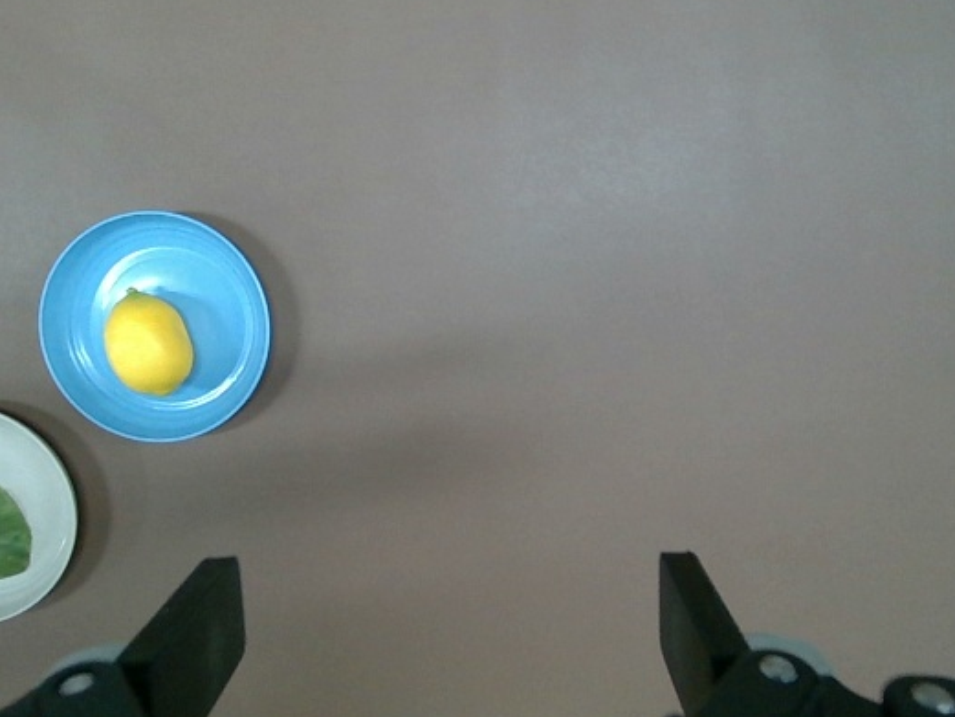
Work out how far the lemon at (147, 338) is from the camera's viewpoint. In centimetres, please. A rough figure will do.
56
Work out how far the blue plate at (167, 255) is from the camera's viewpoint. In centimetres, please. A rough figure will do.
61
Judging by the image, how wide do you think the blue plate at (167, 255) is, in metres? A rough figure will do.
0.20
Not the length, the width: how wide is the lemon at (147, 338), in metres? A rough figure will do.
0.08
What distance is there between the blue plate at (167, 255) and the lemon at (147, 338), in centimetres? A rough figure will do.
8
